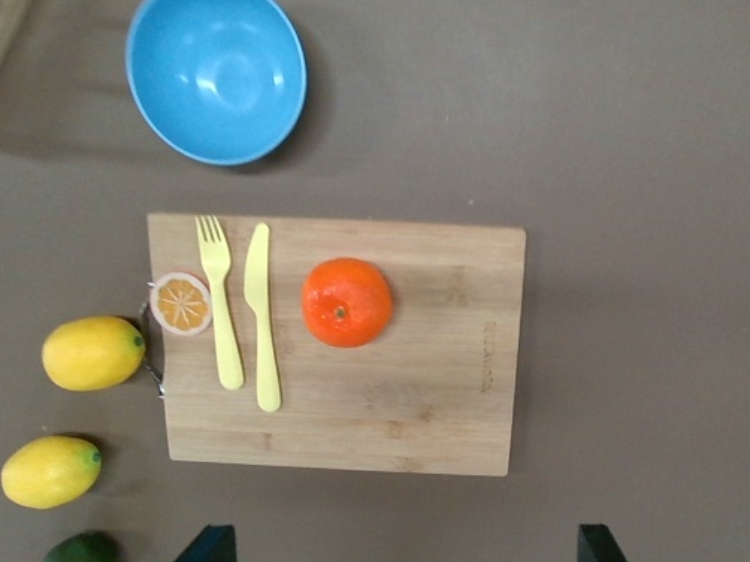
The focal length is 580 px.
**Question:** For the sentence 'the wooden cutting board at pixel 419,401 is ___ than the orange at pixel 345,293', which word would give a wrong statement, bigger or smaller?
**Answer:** smaller

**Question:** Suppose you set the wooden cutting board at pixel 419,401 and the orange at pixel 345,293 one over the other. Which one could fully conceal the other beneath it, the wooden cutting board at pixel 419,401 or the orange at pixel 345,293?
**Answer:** the wooden cutting board

